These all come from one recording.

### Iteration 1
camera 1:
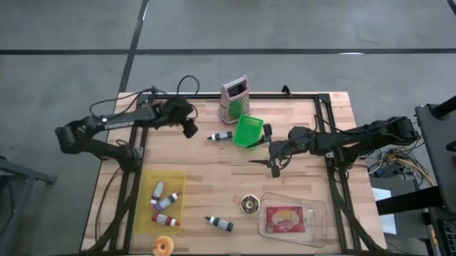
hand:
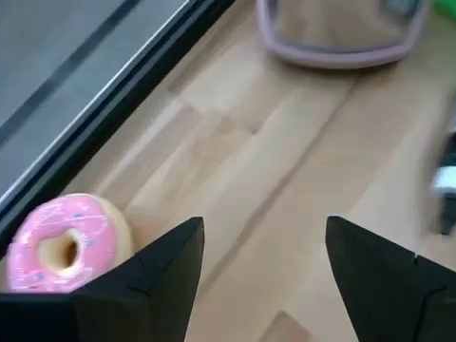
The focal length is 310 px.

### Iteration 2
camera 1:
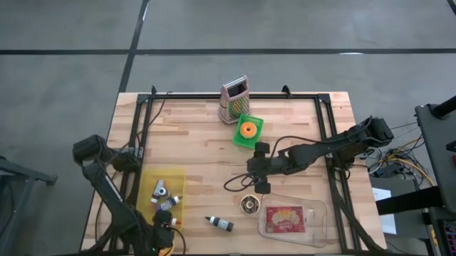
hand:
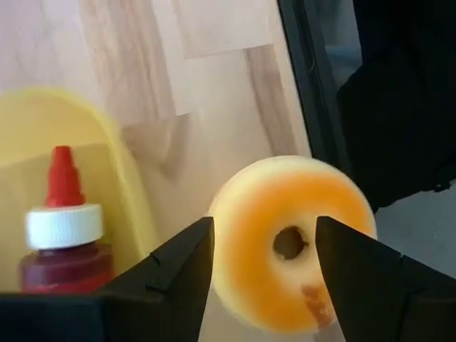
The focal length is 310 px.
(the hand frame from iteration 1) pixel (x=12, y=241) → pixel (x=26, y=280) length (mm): 53
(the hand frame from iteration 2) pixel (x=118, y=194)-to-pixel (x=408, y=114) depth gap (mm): 247
